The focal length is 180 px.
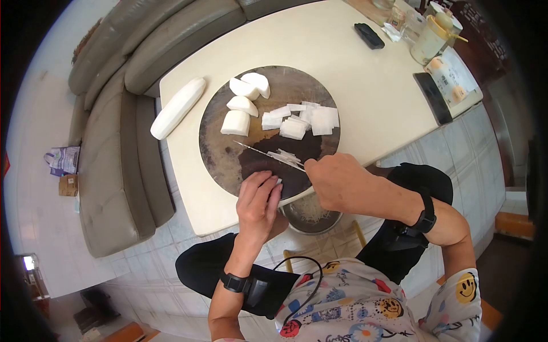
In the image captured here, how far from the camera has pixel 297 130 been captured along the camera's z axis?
12.37 inches

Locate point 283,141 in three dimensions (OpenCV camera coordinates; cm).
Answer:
(2.2, -7.7, 33.8)

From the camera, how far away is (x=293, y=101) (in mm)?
337

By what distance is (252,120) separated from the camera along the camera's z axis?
1.160 feet

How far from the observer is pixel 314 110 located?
0.310 m

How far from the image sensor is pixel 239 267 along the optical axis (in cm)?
30.3

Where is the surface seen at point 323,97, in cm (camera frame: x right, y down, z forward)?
(10.5, -17.0, 32.1)

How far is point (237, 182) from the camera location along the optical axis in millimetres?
355

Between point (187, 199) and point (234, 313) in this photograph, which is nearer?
point (234, 313)

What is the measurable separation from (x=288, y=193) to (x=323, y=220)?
0.549 metres

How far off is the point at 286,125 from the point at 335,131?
0.095 m

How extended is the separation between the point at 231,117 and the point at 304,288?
0.416m

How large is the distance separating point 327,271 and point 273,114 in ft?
1.215

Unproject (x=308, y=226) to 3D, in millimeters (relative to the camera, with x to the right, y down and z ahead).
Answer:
(170, 216, 798)

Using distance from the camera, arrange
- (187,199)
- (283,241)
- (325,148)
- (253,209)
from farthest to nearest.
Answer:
(283,241)
(187,199)
(325,148)
(253,209)

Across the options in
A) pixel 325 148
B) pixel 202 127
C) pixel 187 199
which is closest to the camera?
pixel 325 148

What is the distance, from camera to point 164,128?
39.8 centimetres

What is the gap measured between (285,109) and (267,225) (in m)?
0.226

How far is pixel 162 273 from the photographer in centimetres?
103.3

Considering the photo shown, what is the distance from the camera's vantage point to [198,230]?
419 mm

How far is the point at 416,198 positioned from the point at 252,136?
0.315 meters

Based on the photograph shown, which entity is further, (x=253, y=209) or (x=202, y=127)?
(x=202, y=127)

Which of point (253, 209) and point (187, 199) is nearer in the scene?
point (253, 209)
